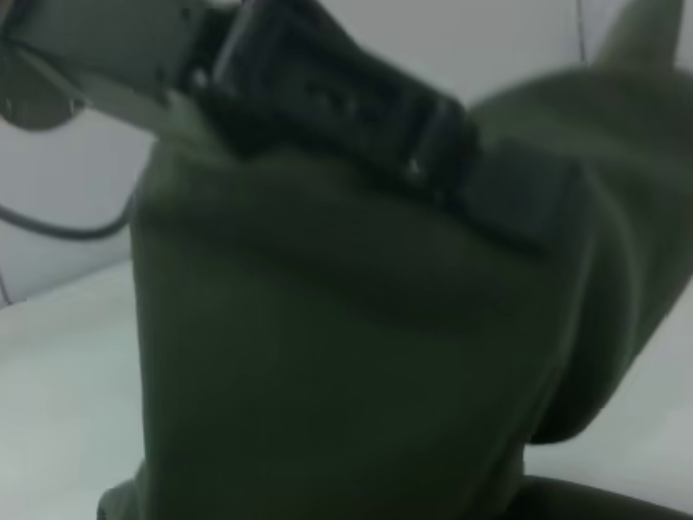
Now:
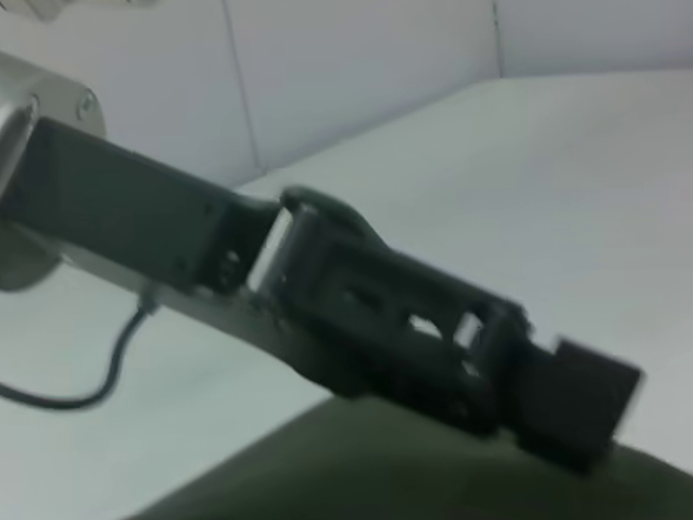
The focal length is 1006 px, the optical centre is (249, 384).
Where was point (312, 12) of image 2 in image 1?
[393, 13]
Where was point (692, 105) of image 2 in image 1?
out of view
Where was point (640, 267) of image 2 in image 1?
out of view
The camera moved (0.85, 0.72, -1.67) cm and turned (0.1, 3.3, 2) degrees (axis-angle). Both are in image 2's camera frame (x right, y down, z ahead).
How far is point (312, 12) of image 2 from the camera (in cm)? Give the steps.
Match in image 1: (393, 13)
Lens distortion: small
With the camera's turn undone = (393, 13) rotated by (-0.1, -3.3, -2) degrees = (321, 14)
Shift in x = 321 − 312 = 9 px, too small to triangulate
Estimated depth ≈ 108.7 cm
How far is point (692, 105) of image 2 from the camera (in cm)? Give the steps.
Match in image 1: out of view, so can't triangulate
Estimated depth ≈ 94.5 cm
